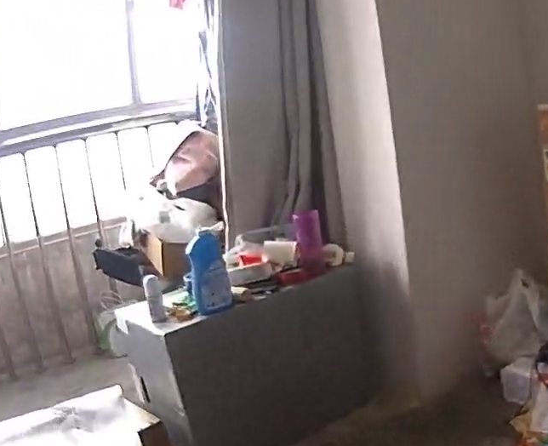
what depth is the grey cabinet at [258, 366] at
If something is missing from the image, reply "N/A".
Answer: About 1.20 metres.
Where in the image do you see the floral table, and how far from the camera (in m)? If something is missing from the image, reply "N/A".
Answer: N/A
